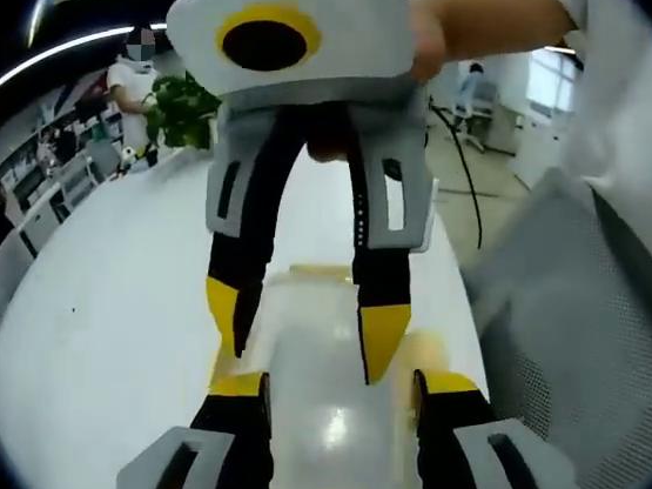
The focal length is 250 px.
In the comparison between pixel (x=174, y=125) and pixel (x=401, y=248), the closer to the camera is pixel (x=401, y=248).
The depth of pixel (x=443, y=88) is three hundred fourteen centimetres.
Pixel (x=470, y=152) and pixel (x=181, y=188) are three hundred thirty-eight centimetres apart.
